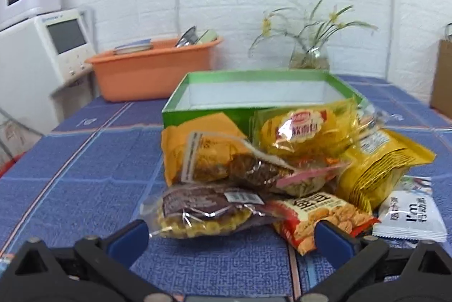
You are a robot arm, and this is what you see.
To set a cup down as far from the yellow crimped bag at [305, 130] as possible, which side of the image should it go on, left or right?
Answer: left
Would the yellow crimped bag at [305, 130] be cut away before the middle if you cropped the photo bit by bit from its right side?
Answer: yes
